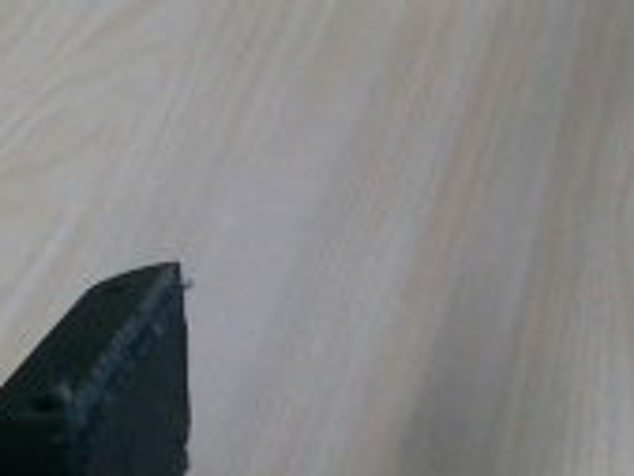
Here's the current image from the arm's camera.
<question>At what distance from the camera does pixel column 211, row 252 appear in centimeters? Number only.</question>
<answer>21.2</answer>
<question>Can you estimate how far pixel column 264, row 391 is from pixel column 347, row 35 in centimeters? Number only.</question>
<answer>12.6</answer>
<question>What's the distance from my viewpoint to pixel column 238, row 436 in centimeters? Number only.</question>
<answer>18.2</answer>
